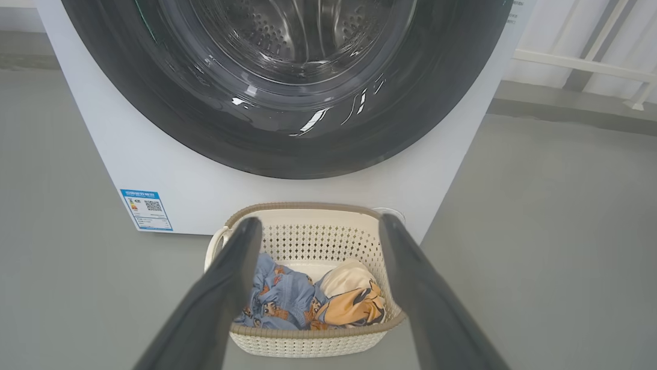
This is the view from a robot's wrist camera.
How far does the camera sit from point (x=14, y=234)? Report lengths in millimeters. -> The depth is 550 mm.
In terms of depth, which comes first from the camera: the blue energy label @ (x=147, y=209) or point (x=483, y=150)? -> the blue energy label @ (x=147, y=209)
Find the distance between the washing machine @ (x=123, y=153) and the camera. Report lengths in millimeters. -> The washing machine @ (x=123, y=153) sits about 449 mm away.
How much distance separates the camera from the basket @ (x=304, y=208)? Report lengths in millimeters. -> I'd estimate 528 mm.
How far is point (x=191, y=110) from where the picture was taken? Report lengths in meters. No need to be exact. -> Close to 0.37 m.
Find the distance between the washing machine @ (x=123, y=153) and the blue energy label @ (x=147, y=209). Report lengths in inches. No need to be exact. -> It comes to 5 in.
